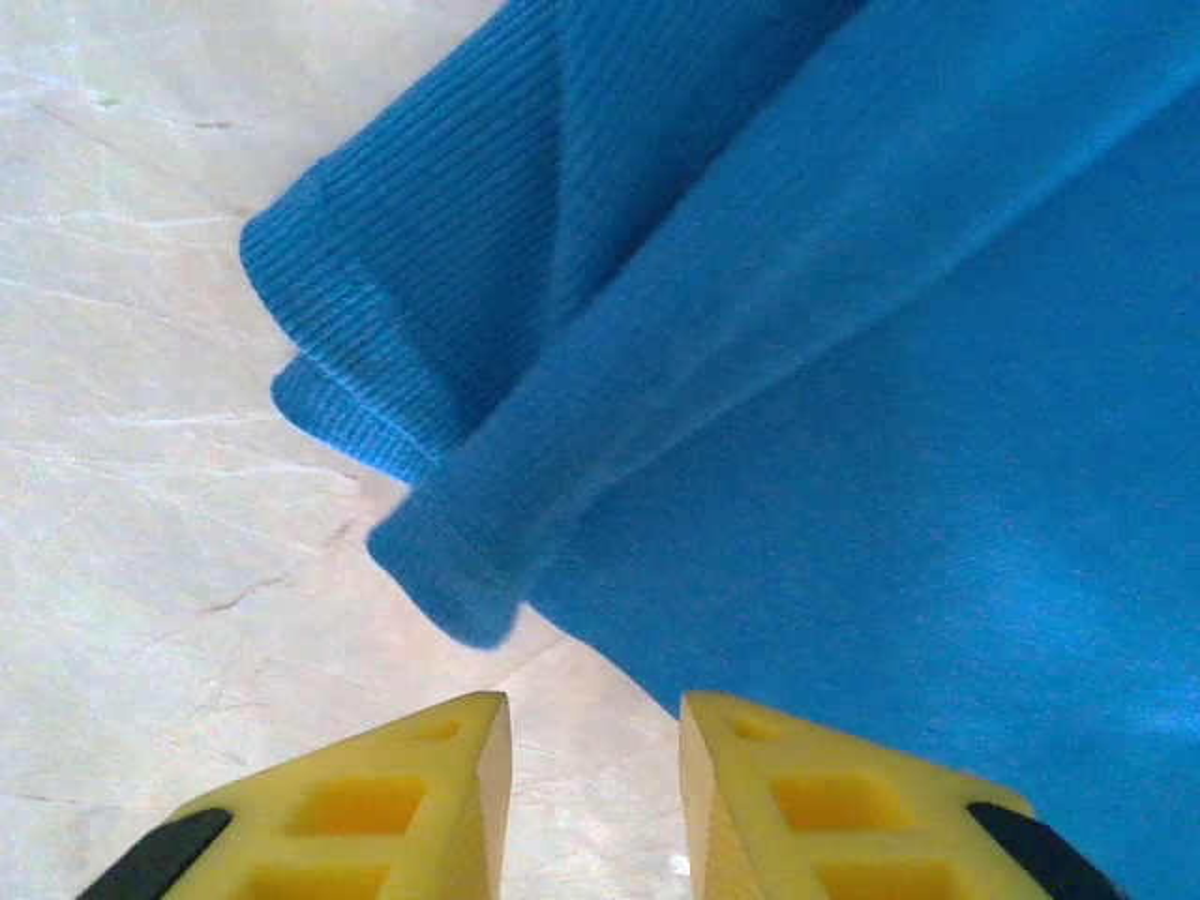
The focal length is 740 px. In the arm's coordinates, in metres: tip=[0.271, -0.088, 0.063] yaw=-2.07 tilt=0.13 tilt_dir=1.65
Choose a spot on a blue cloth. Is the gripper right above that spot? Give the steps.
Blue cloth: at (876, 291)
Spot straight below the gripper: (620, 518)
Gap right in the picture ≈ 0.036 m
Gap up in the picture ≈ 0.046 m
Picture right, in the arm's axes = (cos(yaw), sin(yaw)) = (cos(-2.07), sin(-2.07)) = (-0.479, -0.878)
Picture up, in the arm's axes = (-sin(yaw), cos(yaw)) = (0.878, -0.479)
Move = gap right * picture right + gap up * picture up = 0.036 * (-0.479, -0.878) + 0.046 * (0.878, -0.479) = (0.023, -0.054) m
Goal = tip + move = (0.271, -0.088) + (0.023, -0.054) = (0.294, -0.142) m
Length of the move = sqrt(0.023^2 + (-0.054)^2) = 0.059 m
Lined up (within 0.02 m)? 0.059 >= 0.02, so no
